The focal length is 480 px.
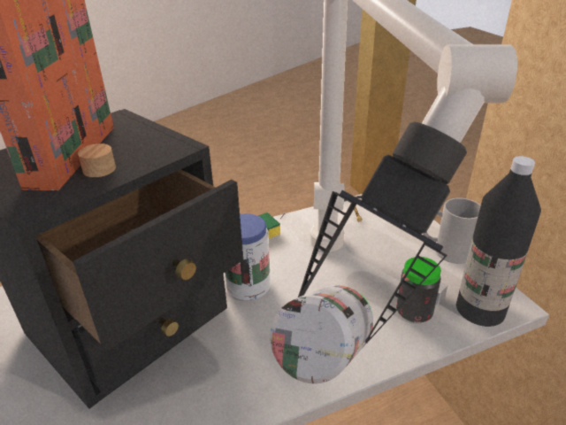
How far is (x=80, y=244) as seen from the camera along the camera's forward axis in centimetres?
79.1

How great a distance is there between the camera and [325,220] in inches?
20.76

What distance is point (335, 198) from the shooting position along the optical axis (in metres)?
0.540

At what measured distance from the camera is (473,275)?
83.1 centimetres

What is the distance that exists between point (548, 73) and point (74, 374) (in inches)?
44.20

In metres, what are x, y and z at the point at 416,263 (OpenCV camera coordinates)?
(0.234, 0.089, 0.849)

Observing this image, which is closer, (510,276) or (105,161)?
(105,161)

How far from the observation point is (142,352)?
76.9 cm

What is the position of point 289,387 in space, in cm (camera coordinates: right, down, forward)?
(1.1, 27.8, 76.9)

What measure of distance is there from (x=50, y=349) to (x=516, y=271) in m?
0.755

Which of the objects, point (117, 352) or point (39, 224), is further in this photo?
point (117, 352)

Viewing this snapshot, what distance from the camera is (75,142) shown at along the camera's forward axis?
2.187 feet

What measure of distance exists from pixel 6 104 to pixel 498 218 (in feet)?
2.282

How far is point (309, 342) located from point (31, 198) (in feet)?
1.313

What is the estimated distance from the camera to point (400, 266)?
1006 millimetres

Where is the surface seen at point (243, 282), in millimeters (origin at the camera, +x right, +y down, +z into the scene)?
(-73, 131, 900)

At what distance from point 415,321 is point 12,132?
0.697 m

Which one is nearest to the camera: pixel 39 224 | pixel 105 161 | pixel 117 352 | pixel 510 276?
pixel 39 224

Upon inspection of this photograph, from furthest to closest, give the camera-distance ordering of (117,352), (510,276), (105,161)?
1. (510,276)
2. (117,352)
3. (105,161)

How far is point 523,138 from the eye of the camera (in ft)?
3.925

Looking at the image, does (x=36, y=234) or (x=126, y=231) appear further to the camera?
(x=126, y=231)

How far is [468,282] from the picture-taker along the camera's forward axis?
0.849 m

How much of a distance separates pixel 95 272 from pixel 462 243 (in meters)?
0.721
